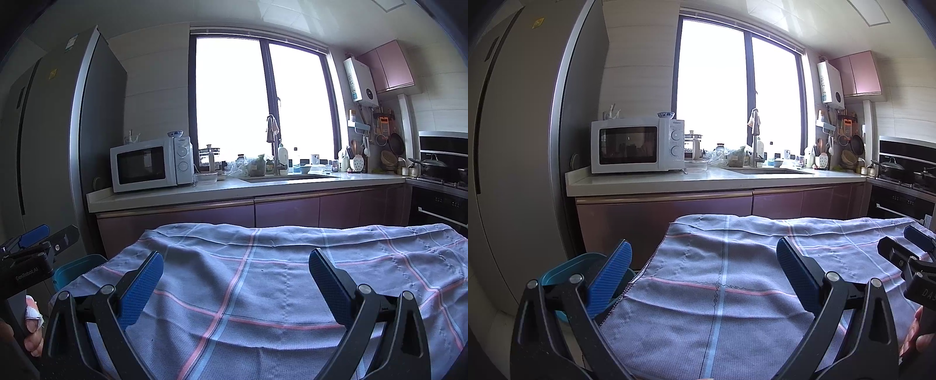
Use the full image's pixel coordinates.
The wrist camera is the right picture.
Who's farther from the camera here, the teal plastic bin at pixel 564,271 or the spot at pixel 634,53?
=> The spot at pixel 634,53, I'd say.
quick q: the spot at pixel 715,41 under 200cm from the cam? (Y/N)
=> Y
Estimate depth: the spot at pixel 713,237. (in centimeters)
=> Looks like 36cm.
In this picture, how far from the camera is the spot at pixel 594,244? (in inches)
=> Approximately 23in.
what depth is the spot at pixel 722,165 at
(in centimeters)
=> About 124cm from the camera.
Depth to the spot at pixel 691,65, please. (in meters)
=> Close to 1.22m.
